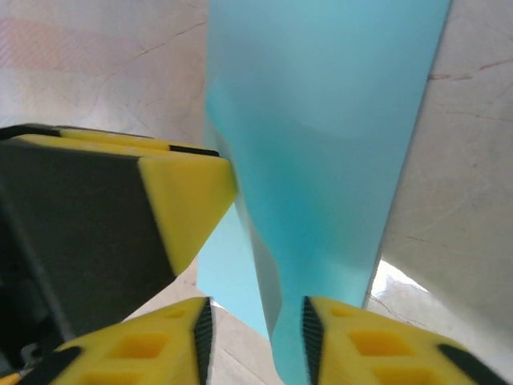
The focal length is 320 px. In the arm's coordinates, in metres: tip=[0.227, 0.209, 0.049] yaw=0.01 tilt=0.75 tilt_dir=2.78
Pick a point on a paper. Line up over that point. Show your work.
Paper: pixel (321, 144)
Where the gripper would land: (327, 266)
Gap right in the image: about -0.005 m
Gap up in the image: about 0.047 m
Image right, in the arm's axes = (cos(yaw), sin(yaw)) = (cos(0.01), sin(0.01)) = (1.000, 0.010)
Image up, in the arm's axes = (-sin(yaw), cos(yaw)) = (-0.010, 1.000)
Move = gap right * image right + gap up * image up = -0.005 * (1.000, 0.010) + 0.047 * (-0.010, 1.000) = (-0.005, 0.047) m
New position = tip + move = (0.227, 0.209) + (-0.005, 0.047) = (0.222, 0.256) m
Length of the move = sqrt((-0.005)^2 + 0.047^2) = 0.047 m
Lined up already (within 0.02 m)? 0.047 >= 0.02, so no
